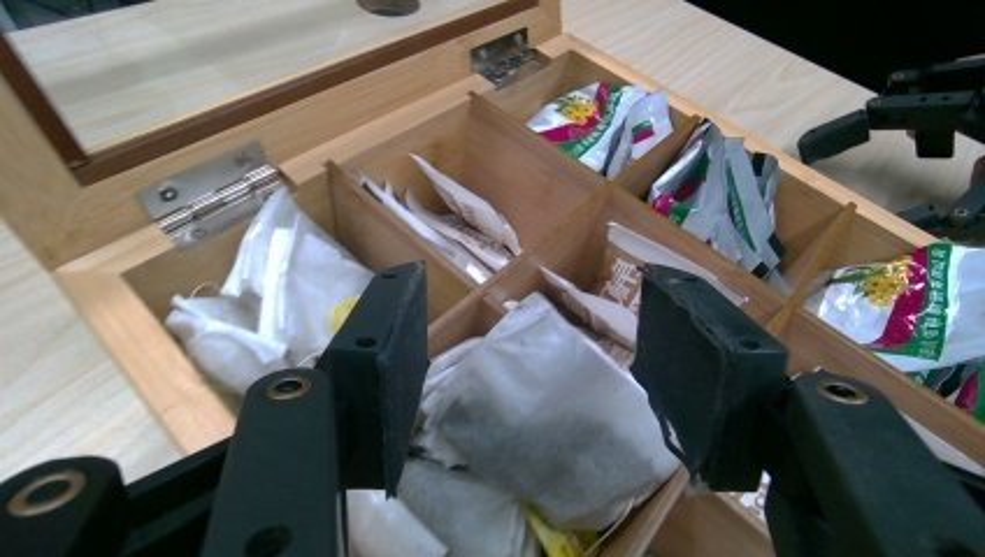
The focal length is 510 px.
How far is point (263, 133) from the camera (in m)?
0.161
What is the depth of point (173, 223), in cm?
14.6
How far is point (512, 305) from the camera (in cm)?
15.1
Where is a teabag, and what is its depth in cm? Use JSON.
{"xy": [542, 411], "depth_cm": 11.2}
